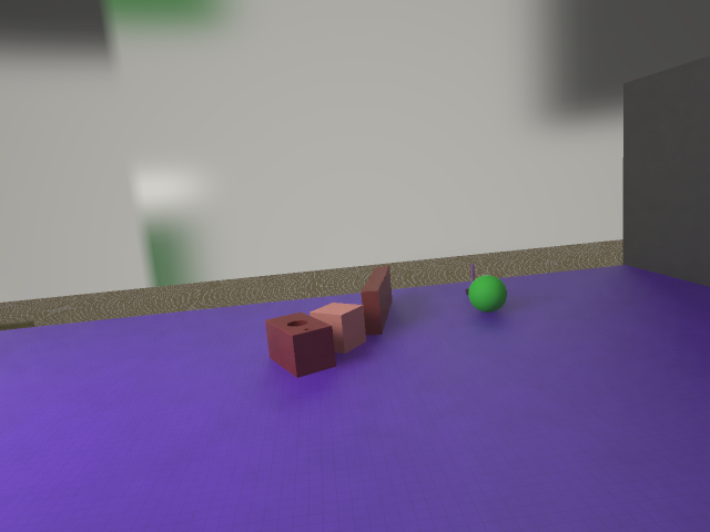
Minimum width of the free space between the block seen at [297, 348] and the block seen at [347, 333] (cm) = 0.8
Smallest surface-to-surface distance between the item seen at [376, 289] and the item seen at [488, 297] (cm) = 15.0
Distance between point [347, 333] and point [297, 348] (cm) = 10.9
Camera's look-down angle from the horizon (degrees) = 10
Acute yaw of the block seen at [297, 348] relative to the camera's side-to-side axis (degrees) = 60
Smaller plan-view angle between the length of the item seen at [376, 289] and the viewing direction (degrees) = 9
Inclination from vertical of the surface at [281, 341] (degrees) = 0
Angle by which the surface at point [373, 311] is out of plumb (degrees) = 1
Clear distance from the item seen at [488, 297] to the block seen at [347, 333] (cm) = 21.6
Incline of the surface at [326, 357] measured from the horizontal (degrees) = 90
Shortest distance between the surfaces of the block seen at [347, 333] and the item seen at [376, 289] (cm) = 2.4
